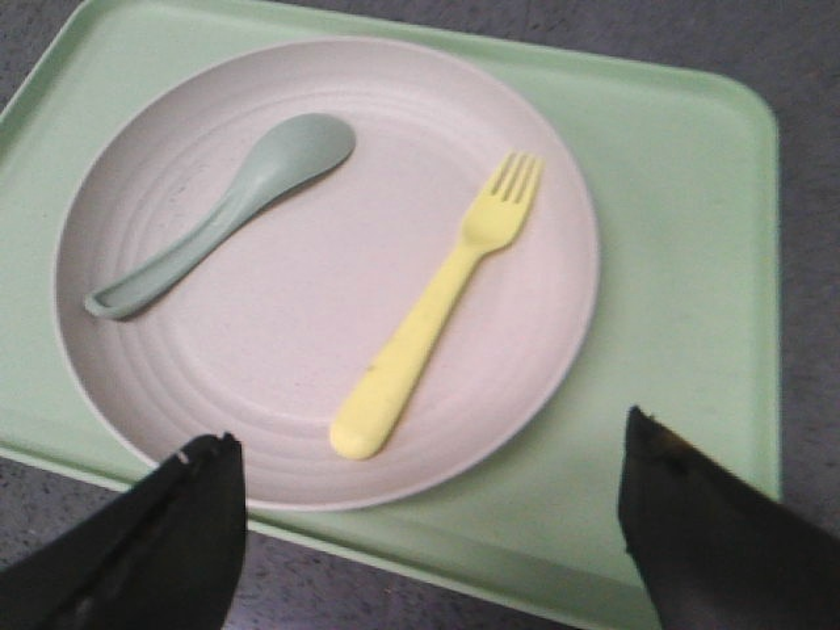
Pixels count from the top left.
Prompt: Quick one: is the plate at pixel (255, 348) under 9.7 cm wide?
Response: no

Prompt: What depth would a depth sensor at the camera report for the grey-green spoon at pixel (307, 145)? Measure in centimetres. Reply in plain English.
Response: Relative to the camera, the grey-green spoon at pixel (307, 145) sits at a depth of 30.8 cm.

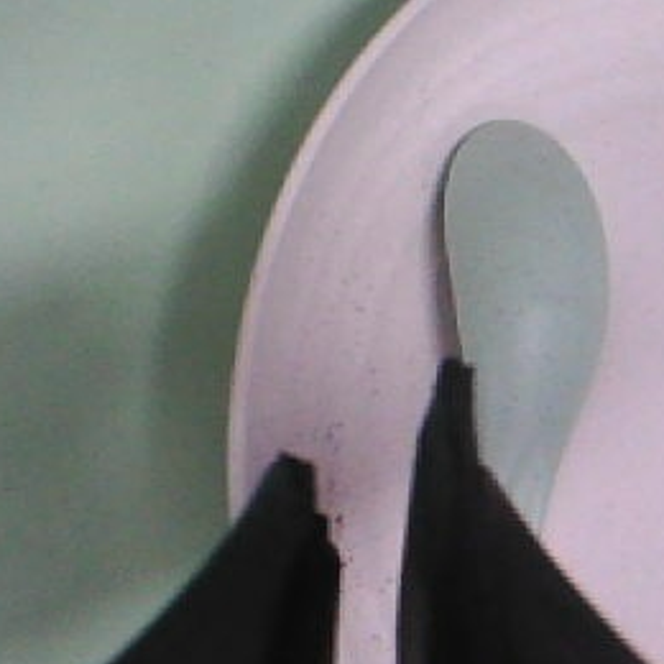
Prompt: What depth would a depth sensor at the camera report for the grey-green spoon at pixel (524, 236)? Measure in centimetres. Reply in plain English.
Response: Relative to the camera, the grey-green spoon at pixel (524, 236) sits at a depth of 23.4 cm.

